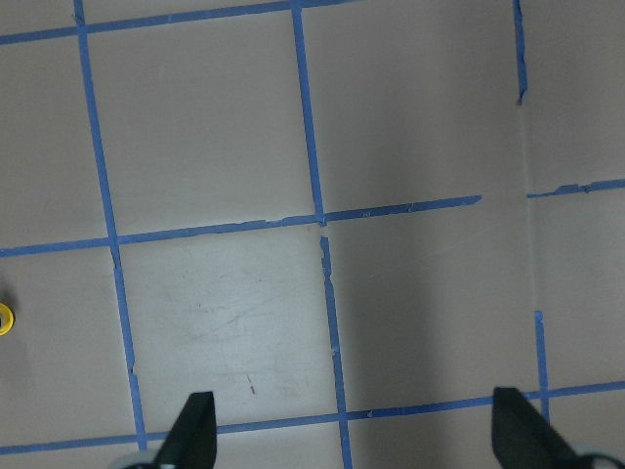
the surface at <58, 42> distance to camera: 50.2 centimetres
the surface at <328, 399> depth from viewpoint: 53.8 centimetres
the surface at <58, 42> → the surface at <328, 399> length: 51.0 centimetres
